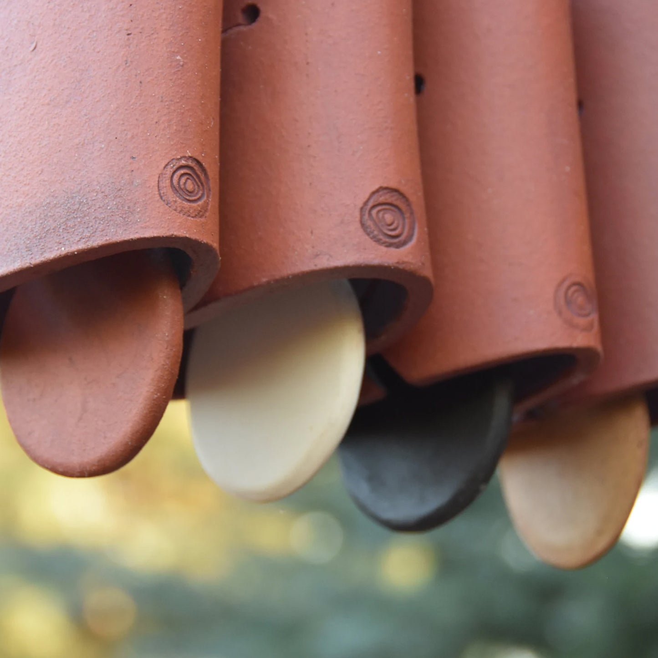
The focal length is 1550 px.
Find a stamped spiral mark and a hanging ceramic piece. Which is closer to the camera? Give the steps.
Stamped spiral mark: at (185, 187), depth ≈ 31.0 cm
Hanging ceramic piece: at (276, 387), depth ≈ 37.0 cm
Compare the depths: 31.0 < 37.0
Closer: stamped spiral mark
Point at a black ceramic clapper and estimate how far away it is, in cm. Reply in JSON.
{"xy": [425, 446], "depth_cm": 40.5}
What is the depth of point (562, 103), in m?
0.39
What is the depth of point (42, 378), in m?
0.33
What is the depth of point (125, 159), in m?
0.31
